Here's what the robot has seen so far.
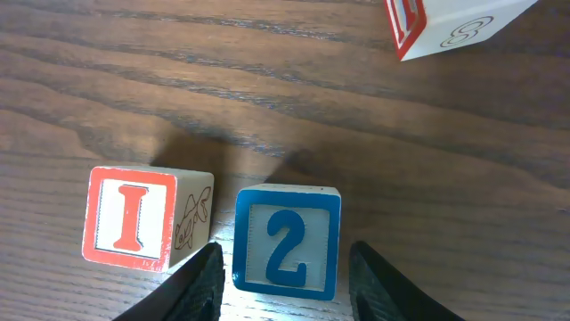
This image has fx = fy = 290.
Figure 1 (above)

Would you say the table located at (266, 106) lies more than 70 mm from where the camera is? yes
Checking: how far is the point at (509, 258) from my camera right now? Estimated at 99 mm.
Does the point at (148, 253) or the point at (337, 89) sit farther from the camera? The point at (337, 89) is the farther one.
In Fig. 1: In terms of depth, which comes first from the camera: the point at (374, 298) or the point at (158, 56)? Should be the point at (374, 298).
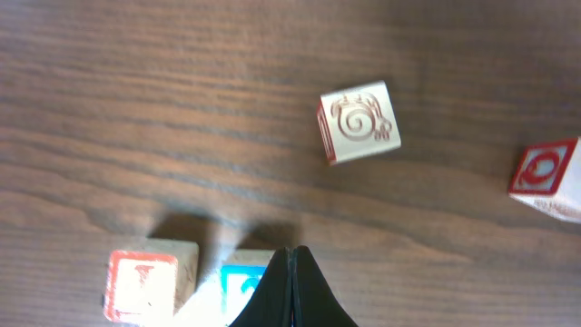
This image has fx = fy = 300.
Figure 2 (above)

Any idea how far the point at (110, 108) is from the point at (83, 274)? Looks like 93 mm.
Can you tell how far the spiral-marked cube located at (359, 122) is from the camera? I'd estimate 132 mm.
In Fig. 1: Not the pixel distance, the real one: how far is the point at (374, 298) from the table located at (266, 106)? Looks like 77 mm.
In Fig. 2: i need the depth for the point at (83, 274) It's 159 mm away.
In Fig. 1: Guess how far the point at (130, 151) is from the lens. The depth is 122 mm.
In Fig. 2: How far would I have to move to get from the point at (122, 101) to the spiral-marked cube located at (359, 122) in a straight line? About 132 mm.
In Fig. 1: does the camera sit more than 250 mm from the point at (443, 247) no
